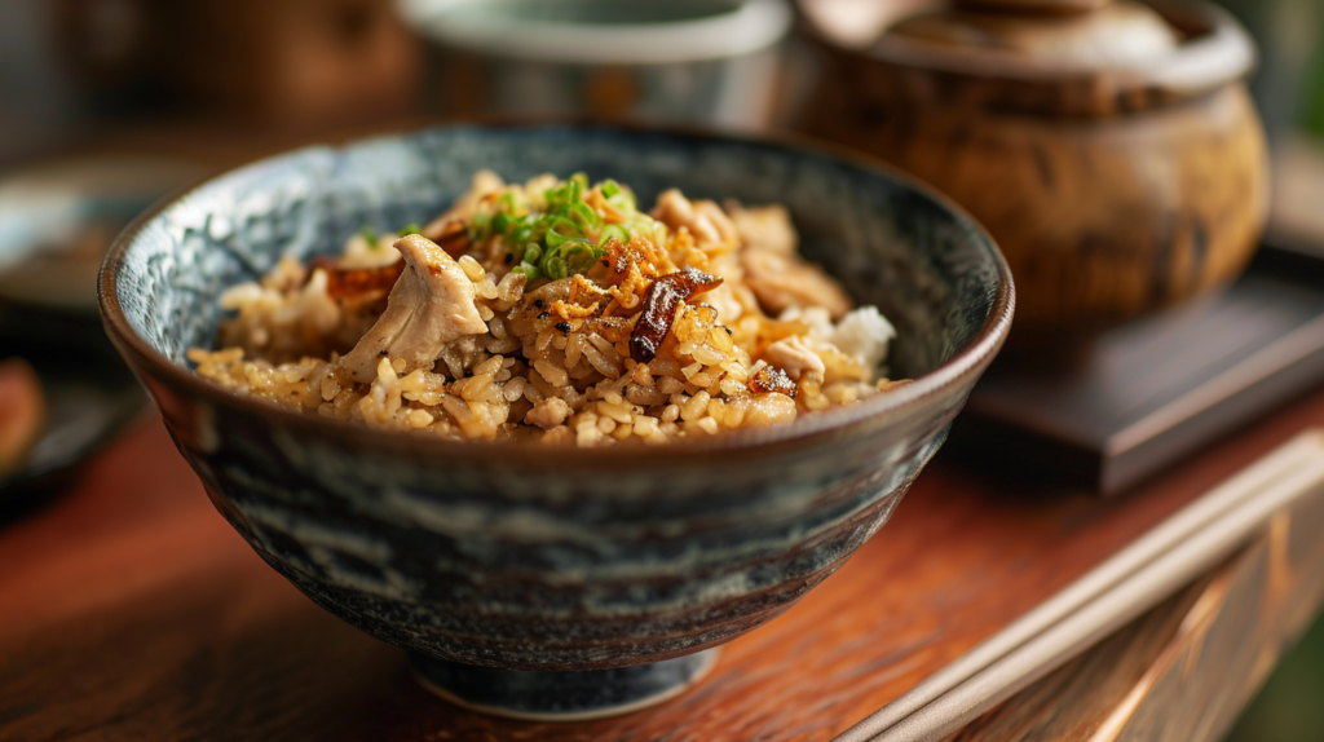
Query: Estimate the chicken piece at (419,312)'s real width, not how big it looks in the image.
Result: 1.4 centimeters
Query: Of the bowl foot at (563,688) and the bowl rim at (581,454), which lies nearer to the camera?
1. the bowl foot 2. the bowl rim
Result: 2.
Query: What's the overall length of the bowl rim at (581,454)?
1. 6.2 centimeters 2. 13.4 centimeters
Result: 2.
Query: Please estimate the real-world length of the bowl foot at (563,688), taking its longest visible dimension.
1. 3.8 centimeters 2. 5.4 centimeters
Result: 2.
